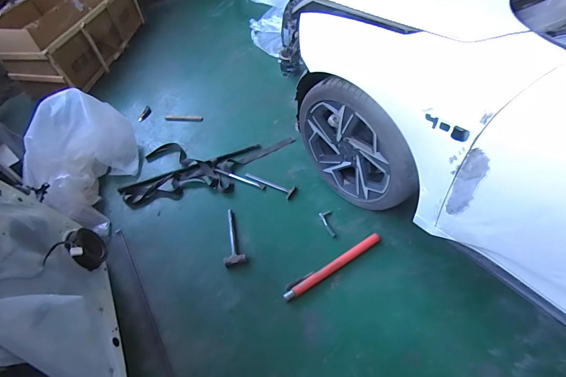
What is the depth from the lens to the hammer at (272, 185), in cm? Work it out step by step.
Edge pixels: (244, 175), (297, 189)
Physical size across the view: about 31.0 cm
Size in pixels = sqrt((297 - 244)^2 + (189 - 175)^2) = 55 px
Focal length: about 320 px
Distance = focal length * physical size / size in pixels = 320 * 31.0 / 55 = 180.4 cm
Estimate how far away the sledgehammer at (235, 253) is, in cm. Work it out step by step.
Edge pixels: (228, 209), (243, 263)
Physical size across the view: about 28.1 cm
Size in pixels = sqrt((243 - 228)^2 + (263 - 209)^2) = 56 px
Distance = focal length * physical size / size in pixels = 320 * 28.1 / 56 = 160.6 cm
